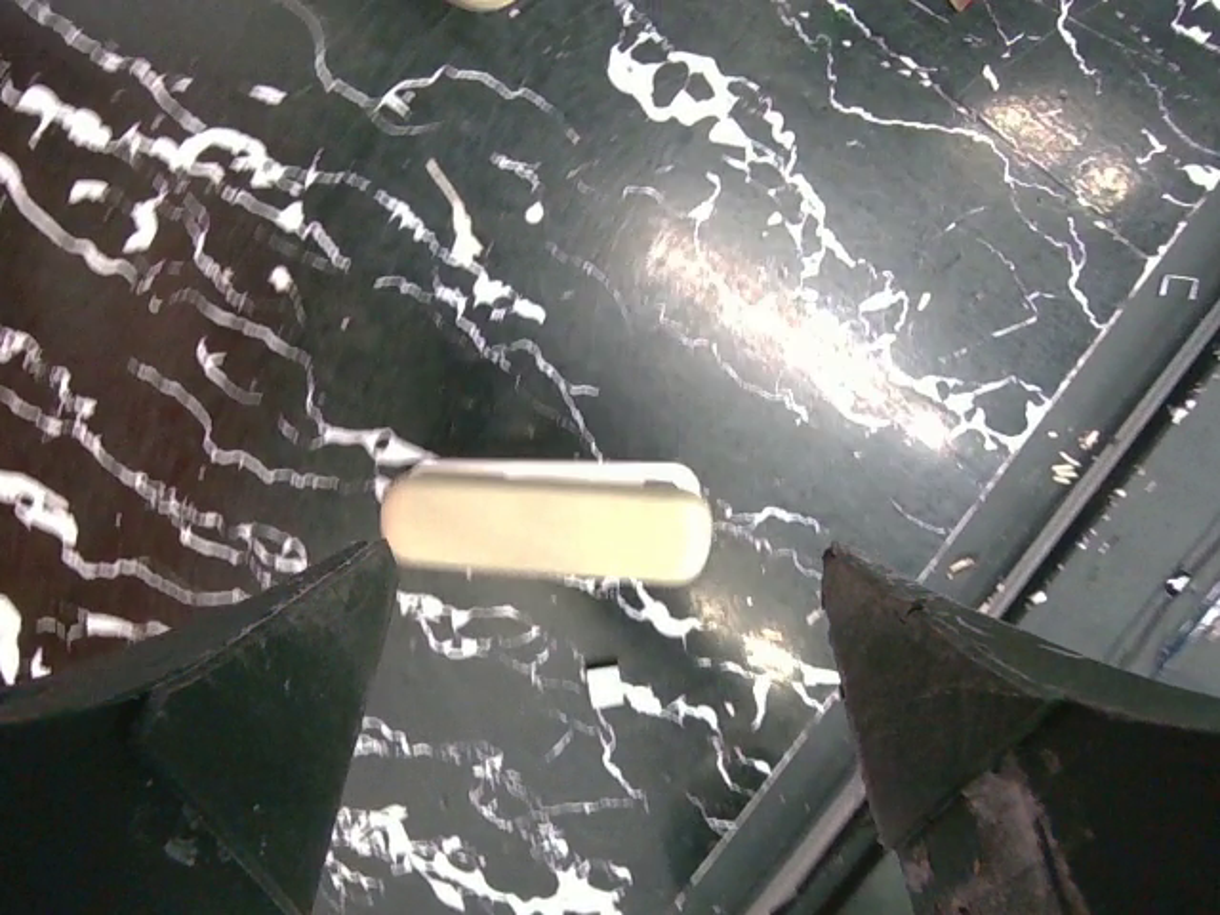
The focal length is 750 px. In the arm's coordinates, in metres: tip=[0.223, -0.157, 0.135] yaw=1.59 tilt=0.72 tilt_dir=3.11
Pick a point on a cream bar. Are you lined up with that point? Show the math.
Cream bar: at (549, 521)
Where the gripper would land if lowered straight down: (594, 493)
Offset right in the picture ≈ -0.013 m
Offset up in the picture ≈ -0.009 m
Picture right, in the arm's axes = (cos(yaw), sin(yaw)) = (cos(1.59), sin(1.59)) = (-0.019, 1.000)
Picture up, in the arm's axes = (-sin(yaw), cos(yaw)) = (-1.000, -0.019)
Move = offset right × picture right + offset up × picture up = -0.013 × (-0.019, 1.000) + (-0.009) × (-1.000, -0.019) = (0.009, -0.013) m
Target = tip + move = (0.223, -0.157) + (0.009, -0.013) = (0.232, -0.170) m
Distance to move = √(0.009² + (-0.013)²) = 0.016 m
Lined up (within 0.02 m)? 0.016 < 0.02, so yes
